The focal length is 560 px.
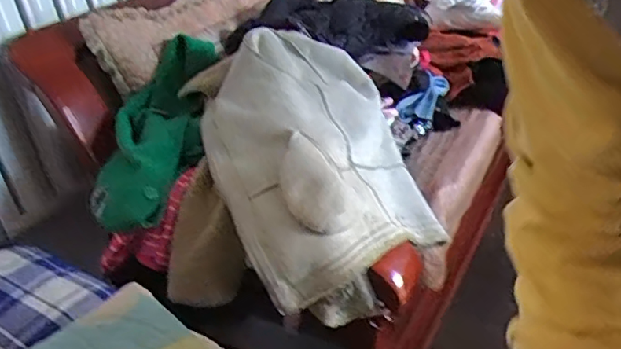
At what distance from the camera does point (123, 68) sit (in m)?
1.228

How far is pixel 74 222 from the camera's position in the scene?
1349mm

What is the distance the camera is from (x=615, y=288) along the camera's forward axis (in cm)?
33.9

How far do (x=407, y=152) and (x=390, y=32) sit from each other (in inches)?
12.03

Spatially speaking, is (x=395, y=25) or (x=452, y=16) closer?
(x=395, y=25)

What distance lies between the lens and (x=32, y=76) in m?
1.026

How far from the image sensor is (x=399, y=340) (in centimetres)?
119.3

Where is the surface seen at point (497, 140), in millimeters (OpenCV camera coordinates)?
(490, -90, 1475)

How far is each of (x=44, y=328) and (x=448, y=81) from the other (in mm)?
1183

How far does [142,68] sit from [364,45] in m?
0.526

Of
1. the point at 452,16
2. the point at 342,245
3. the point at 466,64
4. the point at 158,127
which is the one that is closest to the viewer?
the point at 342,245

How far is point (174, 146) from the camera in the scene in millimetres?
1072

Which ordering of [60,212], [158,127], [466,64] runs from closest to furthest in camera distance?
[158,127]
[60,212]
[466,64]

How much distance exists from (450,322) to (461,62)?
72.0cm

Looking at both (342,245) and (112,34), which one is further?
(112,34)

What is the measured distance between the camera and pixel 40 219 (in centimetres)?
130.1

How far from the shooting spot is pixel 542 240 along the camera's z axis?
1.130 feet

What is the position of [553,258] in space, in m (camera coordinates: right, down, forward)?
(0.147, 0.051, 0.339)

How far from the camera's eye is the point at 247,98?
40.36 inches

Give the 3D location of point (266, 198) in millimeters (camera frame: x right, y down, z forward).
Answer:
(-71, 38, 898)

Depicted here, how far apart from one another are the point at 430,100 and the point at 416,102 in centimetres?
4.6

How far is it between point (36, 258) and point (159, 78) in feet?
1.463

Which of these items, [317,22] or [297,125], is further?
[317,22]
